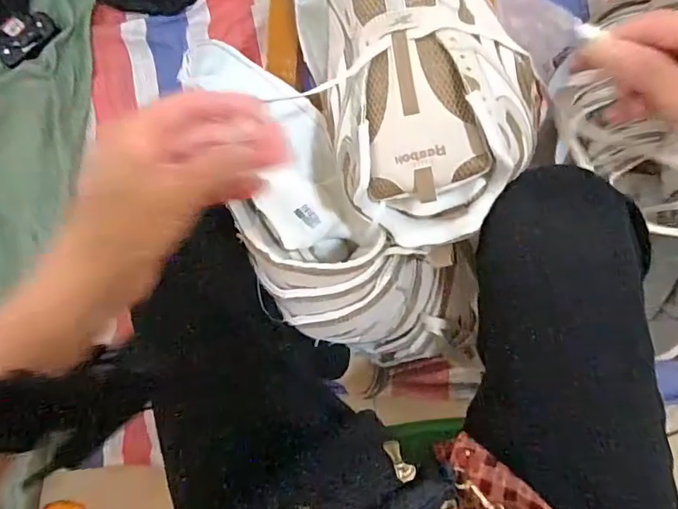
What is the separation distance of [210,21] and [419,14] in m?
0.593

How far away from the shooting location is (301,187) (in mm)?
443

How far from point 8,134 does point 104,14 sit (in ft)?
0.852

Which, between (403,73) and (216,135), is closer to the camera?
(216,135)

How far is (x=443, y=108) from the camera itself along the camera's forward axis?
32.2 cm

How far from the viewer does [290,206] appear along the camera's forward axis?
0.418 metres

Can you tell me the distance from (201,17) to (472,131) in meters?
0.661

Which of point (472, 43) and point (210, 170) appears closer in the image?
point (210, 170)

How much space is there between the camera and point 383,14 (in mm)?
328

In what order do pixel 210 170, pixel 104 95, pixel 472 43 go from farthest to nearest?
pixel 104 95 → pixel 472 43 → pixel 210 170

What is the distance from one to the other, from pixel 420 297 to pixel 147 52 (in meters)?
0.658

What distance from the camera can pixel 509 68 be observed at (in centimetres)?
34.0

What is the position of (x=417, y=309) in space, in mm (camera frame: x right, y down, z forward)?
(70, 47, 446)

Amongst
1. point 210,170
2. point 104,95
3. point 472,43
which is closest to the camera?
point 210,170

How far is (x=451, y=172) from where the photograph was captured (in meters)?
0.331

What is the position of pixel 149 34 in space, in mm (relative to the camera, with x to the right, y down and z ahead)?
(-321, -374, 800)

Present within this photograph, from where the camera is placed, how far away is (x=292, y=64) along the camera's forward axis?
1.533 feet

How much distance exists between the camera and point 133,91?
827 mm

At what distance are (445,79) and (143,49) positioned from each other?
26.27 inches

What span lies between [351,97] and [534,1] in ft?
1.281

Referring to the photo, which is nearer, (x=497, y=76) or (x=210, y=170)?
(x=210, y=170)

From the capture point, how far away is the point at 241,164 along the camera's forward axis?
0.906ft

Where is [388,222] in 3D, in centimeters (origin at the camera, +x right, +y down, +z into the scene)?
(4.0, -2.7, 39.2)
